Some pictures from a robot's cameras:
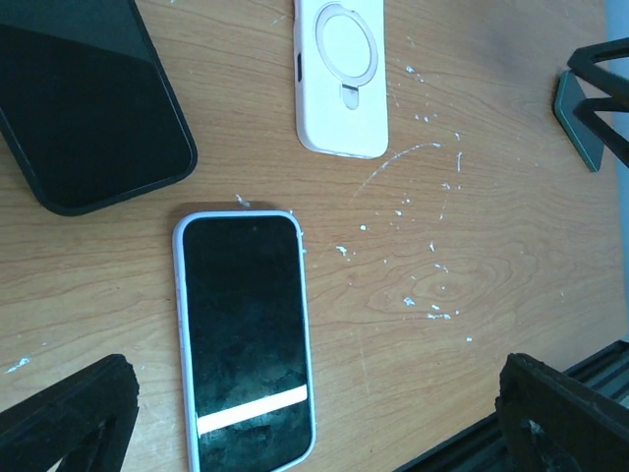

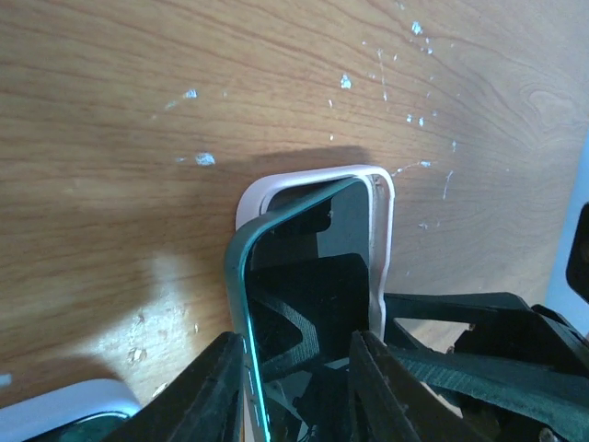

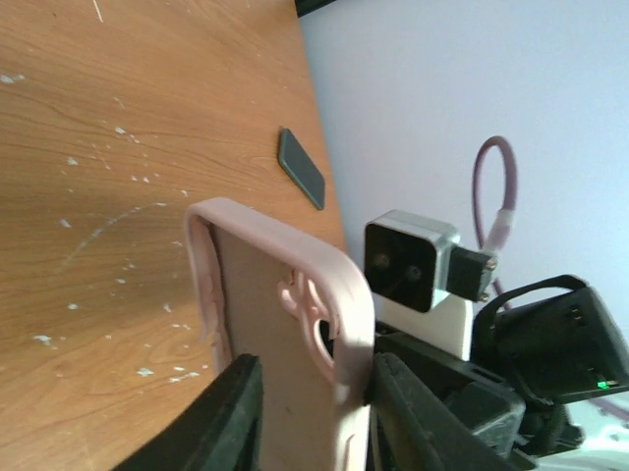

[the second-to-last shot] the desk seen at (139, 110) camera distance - 3.5 in
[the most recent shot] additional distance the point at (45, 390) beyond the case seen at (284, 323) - 4.4 in
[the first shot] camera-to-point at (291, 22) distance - 10.0 in
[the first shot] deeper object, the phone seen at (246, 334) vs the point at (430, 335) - the point at (430, 335)
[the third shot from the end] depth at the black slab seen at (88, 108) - 6.8 in
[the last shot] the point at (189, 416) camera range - 2.5 in
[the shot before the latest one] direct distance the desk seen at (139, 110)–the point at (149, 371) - 3.0 in
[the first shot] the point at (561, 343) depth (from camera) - 18.3 in
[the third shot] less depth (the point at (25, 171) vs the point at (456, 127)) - the point at (25, 171)
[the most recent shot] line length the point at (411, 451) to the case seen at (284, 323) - 2.2 in
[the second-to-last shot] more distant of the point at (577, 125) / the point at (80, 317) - the point at (577, 125)
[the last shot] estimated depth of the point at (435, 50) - 28.1 in
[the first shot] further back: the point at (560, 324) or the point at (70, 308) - the point at (560, 324)
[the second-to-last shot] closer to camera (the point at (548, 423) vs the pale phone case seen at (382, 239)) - the point at (548, 423)
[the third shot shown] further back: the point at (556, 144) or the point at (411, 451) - the point at (556, 144)
